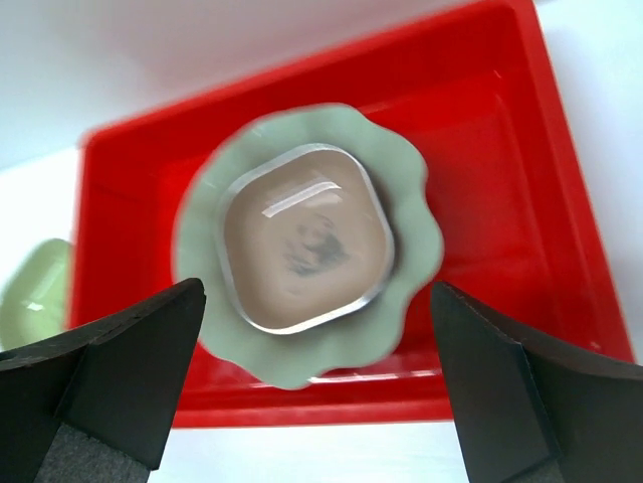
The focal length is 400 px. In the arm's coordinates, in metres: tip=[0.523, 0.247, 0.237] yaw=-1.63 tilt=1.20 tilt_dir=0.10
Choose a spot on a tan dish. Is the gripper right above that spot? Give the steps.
Tan dish: at (302, 247)
Going straight down, the gripper lands at: (398, 321)
Gap right in the image ≈ -0.092 m
Gap up in the image ≈ 0.072 m
Image right, in the arm's axes = (cos(yaw), sin(yaw)) = (cos(-1.63), sin(-1.63)) = (-0.059, -0.998)
Image up, in the arm's axes = (-sin(yaw), cos(yaw)) = (0.998, -0.059)
Move = gap right × image right + gap up × image up = -0.092 × (-0.059, -0.998) + 0.072 × (0.998, -0.059) = (0.077, 0.088) m
Target = tip + move = (0.523, 0.247) + (0.077, 0.088) = (0.600, 0.335) m
Distance to move = √(0.077² + 0.088²) = 0.117 m
Lined up (within 0.02 m)? 0.117 ≥ 0.02, so no
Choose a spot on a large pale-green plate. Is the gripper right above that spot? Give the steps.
Large pale-green plate: at (412, 231)
Going straight down, the gripper lands at: (398, 321)
Gap right in the image ≈ 0.011 m
Gap up in the image ≈ 0.066 m
Image right, in the arm's axes = (cos(yaw), sin(yaw)) = (cos(-1.63), sin(-1.63)) = (-0.059, -0.998)
Image up, in the arm's axes = (-sin(yaw), cos(yaw)) = (0.998, -0.059)
Move = gap right × image right + gap up × image up = 0.011 × (-0.059, -0.998) + 0.066 × (0.998, -0.059) = (0.065, -0.015) m
Target = tip + move = (0.523, 0.247) + (0.065, -0.015) = (0.588, 0.232) m
Distance to move = √(0.065² + (-0.015)²) = 0.067 m
Lined up (within 0.02 m)? 0.067 ≥ 0.02, so no
